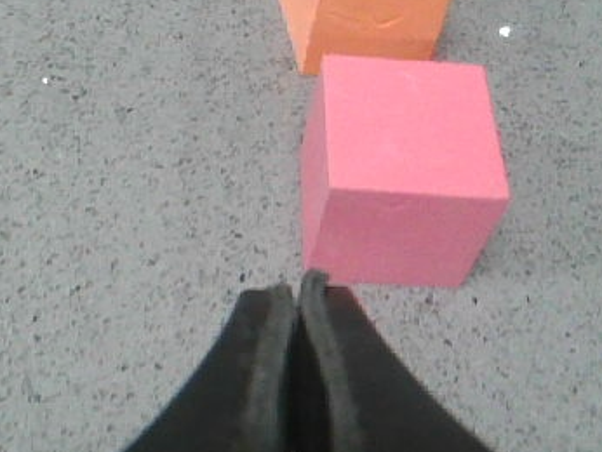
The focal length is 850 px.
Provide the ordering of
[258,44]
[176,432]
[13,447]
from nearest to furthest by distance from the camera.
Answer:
[176,432]
[13,447]
[258,44]

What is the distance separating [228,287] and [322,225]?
0.047 m

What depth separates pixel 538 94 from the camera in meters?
0.384

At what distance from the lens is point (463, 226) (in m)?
0.286

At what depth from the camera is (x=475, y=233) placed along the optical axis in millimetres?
289

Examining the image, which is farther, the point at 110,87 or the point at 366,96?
the point at 110,87

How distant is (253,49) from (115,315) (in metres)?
0.142

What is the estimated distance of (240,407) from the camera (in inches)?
3.42

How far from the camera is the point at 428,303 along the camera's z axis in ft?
1.042

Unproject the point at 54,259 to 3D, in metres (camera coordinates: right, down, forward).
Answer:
(-0.088, 0.012, 0.308)

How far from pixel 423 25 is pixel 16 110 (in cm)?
17.3

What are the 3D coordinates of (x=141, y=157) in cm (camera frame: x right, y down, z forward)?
(-6.3, -2.7, 33.7)

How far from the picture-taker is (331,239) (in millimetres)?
293

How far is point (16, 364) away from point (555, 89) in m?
0.256

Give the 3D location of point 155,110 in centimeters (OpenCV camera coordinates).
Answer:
(-6.0, -4.8, 35.1)

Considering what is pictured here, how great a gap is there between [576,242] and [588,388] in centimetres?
6.1

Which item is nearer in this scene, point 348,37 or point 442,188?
point 442,188

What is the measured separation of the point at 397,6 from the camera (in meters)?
0.346

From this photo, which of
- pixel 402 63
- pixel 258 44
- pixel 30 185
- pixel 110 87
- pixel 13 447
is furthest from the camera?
pixel 258 44

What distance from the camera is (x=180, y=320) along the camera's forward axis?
0.301 m

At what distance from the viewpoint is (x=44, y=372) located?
285 mm

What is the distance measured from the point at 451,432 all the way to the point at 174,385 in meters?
0.216

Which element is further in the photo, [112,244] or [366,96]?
[112,244]
